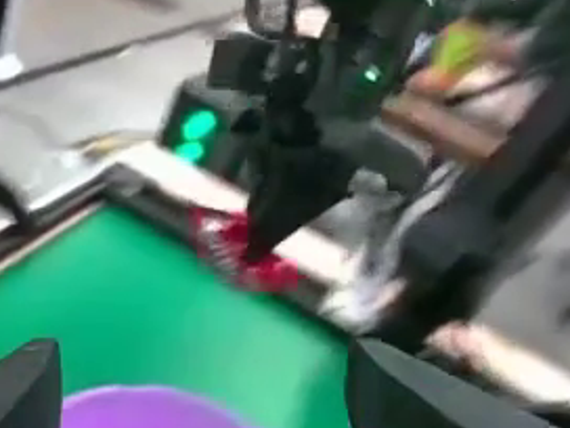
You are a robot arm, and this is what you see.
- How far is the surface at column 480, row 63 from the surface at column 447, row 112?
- 0.48m
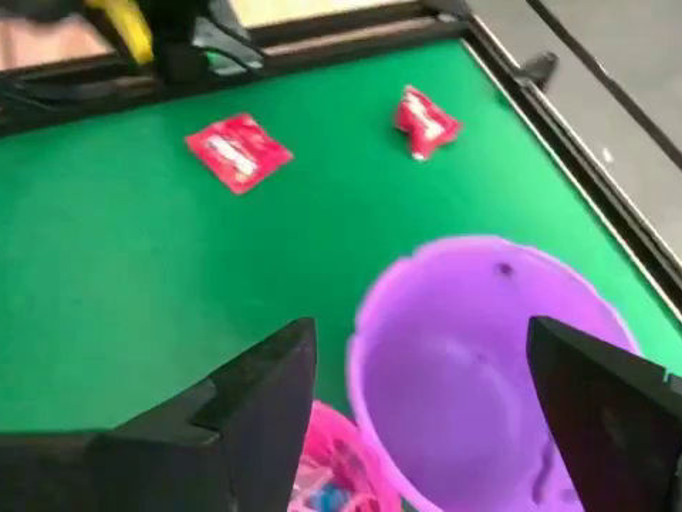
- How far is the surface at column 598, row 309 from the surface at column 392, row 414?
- 0.17m
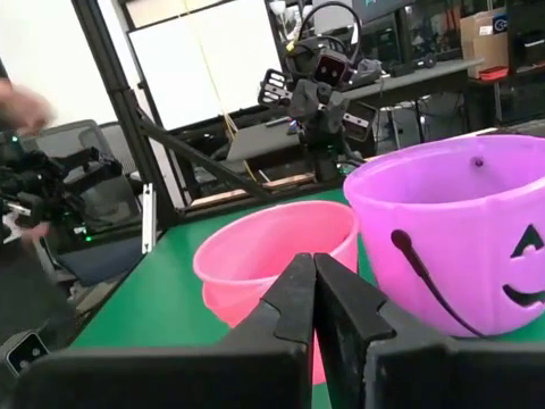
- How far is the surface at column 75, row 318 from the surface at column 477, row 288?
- 0.52m
